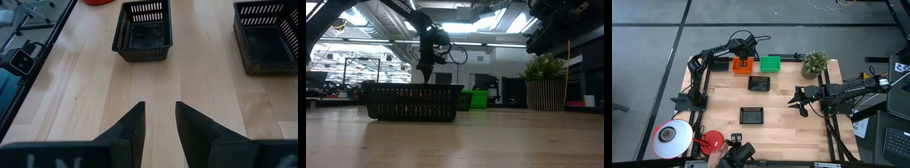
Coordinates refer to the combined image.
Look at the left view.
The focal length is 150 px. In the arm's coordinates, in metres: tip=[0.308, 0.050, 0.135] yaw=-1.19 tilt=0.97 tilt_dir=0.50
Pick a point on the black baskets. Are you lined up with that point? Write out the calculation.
Black baskets: pixel (143, 30)
Going straight down, the gripper lands at: (172, 148)
Gap right in the picture ≈ -0.048 m
Gap up in the picture ≈ 0.266 m
Picture right, in the arm's axes = (cos(yaw), sin(yaw)) = (cos(-1.19), sin(-1.19)) = (0.372, -0.928)
Picture up, in the arm's axes = (-sin(yaw), cos(yaw)) = (0.928, 0.372)
Move = gap right * picture right + gap up * picture up = -0.048 * (0.372, -0.928) + 0.266 * (0.928, 0.372) = (0.229, 0.143) m
Goal = tip + move = (0.308, 0.050) + (0.229, 0.143) = (0.537, 0.193) m
Length of the move = sqrt(0.229^2 + 0.143^2) = 0.270 m
Lined up (within 0.02 m)? 0.270 >= 0.02, so no
